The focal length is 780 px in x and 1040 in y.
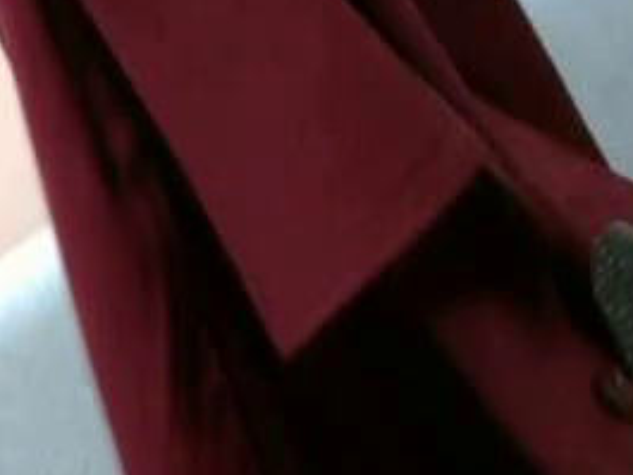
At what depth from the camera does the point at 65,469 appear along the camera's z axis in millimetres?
512

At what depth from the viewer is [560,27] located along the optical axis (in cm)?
39.1

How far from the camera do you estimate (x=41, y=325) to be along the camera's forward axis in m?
0.508

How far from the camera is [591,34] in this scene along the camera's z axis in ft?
1.296

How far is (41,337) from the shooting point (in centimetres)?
50.8

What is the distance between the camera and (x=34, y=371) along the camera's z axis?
0.508 m

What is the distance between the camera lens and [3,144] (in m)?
0.544

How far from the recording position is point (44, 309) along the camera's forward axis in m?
0.509
